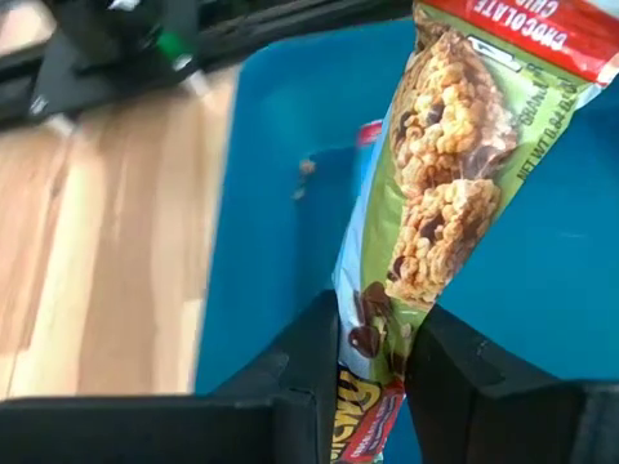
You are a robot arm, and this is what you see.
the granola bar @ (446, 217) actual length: 0.03 metres
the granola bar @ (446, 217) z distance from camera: 0.08 metres
